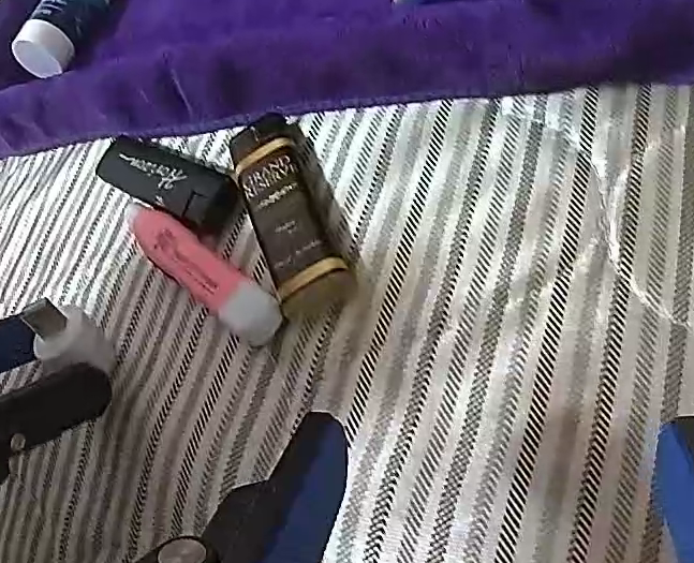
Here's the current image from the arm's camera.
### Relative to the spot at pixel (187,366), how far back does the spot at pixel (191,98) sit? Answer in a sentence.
The extra depth of the spot at pixel (191,98) over the spot at pixel (187,366) is 0.033 meters.

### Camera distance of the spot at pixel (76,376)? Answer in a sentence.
The distance from the camera to the spot at pixel (76,376) is 0.198 meters.

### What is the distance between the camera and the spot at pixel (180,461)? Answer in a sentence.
Seen from the camera, the spot at pixel (180,461) lies at a depth of 0.190 meters.

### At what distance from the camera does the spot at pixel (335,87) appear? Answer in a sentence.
The spot at pixel (335,87) sits 0.213 meters from the camera.

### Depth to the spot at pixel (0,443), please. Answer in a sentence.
From where the picture was taken, the spot at pixel (0,443) is about 0.170 meters away.

